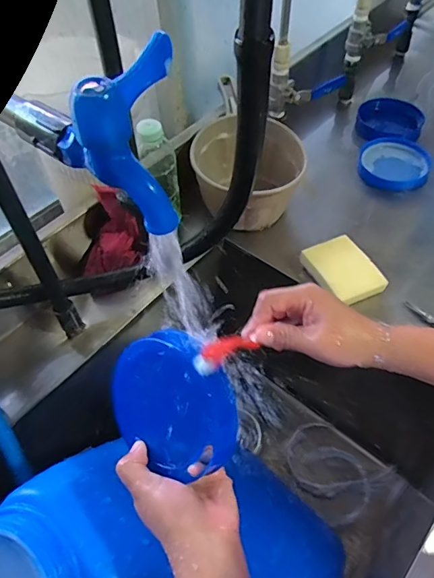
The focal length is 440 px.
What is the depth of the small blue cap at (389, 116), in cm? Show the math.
Endpoints: (355, 119), (424, 120)
True size ≈ 13.2 cm
Apparent size = √((424 − 355)² + (120 − 119)²) = 69 px
Distance from the camera = focal length × true size / apparent size = 440 × 13.2 / 69 = 84.2 cm
